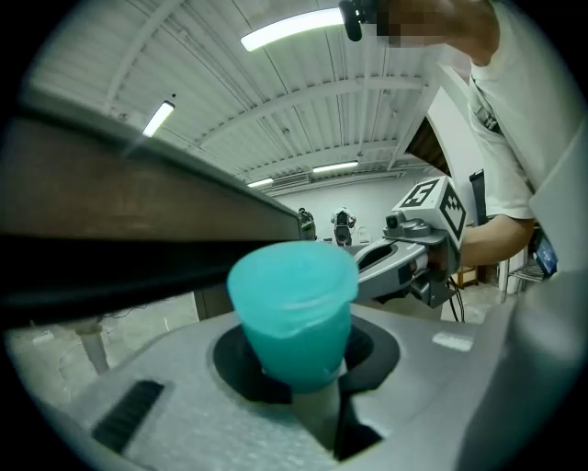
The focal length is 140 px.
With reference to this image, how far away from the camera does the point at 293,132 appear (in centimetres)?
257.2

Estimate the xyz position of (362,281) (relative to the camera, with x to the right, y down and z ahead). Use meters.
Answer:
(0.068, 0.050, 0.136)

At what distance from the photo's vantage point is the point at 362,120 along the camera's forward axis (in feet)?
6.661

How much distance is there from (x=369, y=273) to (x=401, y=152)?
4323 millimetres

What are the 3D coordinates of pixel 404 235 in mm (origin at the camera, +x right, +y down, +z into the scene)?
(143, 2, 162)

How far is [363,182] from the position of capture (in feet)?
14.777

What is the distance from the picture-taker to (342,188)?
185.16 inches

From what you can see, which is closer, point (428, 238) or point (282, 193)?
point (428, 238)

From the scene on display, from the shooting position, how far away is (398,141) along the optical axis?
104.66 inches

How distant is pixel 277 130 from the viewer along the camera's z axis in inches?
97.12

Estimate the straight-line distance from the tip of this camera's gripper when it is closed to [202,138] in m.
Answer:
3.560

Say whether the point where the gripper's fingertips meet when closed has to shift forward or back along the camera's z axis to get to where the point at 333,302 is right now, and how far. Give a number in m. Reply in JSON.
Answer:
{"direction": "back", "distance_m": 0.051}

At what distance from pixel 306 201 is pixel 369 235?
2.526m

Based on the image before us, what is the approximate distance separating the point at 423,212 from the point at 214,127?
3320mm

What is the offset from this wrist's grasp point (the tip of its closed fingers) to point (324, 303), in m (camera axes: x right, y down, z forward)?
(0.004, -0.022, -0.052)

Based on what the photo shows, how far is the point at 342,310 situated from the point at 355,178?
4.901 metres

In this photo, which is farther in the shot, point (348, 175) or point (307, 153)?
point (348, 175)

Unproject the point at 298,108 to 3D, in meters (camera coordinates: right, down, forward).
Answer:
(-0.010, -2.216, 1.959)

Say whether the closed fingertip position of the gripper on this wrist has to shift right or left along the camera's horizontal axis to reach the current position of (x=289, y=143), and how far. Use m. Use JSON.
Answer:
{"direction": "left", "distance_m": 0.217}

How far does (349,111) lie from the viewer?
2026 millimetres

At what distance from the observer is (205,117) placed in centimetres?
176.0

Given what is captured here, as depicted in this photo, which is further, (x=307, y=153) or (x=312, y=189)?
(x=312, y=189)

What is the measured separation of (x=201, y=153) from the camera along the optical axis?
2.661 metres

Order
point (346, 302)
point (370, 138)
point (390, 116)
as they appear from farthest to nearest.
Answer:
point (370, 138)
point (390, 116)
point (346, 302)

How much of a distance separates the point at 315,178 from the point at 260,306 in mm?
5394

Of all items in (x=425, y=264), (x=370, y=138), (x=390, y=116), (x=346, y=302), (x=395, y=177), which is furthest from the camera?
(x=395, y=177)

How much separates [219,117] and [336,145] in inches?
106.58
